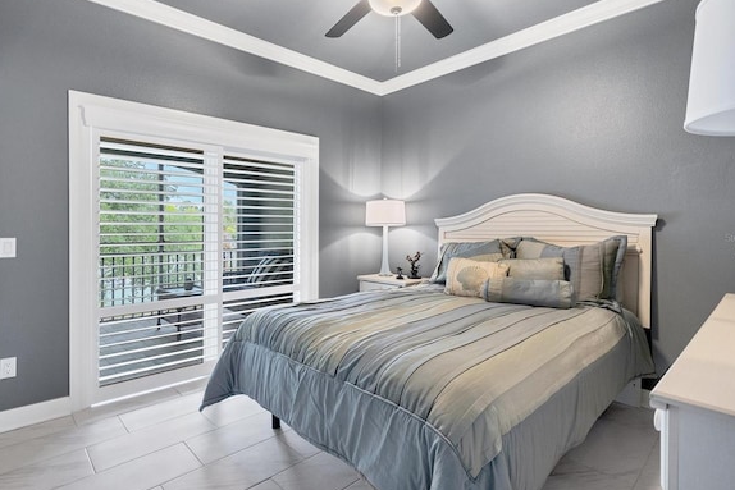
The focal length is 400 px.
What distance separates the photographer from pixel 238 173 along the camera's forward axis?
342cm

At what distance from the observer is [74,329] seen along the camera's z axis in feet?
8.66

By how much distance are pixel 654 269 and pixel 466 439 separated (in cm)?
230

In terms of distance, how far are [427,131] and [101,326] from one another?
3.35 m

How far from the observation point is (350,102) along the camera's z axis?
4.28 metres

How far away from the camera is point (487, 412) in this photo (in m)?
1.31

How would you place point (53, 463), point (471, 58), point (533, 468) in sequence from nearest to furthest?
point (533, 468) < point (53, 463) < point (471, 58)

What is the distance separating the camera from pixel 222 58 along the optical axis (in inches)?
129

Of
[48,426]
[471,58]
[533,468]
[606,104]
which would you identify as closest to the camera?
[533,468]

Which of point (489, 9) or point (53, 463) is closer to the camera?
point (53, 463)

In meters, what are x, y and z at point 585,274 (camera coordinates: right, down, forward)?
(1.42, 0.19, 2.61)

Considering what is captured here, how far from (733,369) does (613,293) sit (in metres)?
1.71

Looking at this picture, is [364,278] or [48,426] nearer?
[48,426]

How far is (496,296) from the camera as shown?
8.57ft

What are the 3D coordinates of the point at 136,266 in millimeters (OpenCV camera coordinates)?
(-1703, 159, 2890)

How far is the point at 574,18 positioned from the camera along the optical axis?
3.06m

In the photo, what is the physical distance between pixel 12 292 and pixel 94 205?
703 millimetres

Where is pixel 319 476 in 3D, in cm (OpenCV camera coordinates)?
(-24, 114, 197)

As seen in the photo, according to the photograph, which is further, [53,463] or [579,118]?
[579,118]

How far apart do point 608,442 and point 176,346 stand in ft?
10.0

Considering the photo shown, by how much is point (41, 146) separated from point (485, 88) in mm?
3480

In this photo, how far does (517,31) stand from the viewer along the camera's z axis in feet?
10.9

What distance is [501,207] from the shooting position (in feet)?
11.5
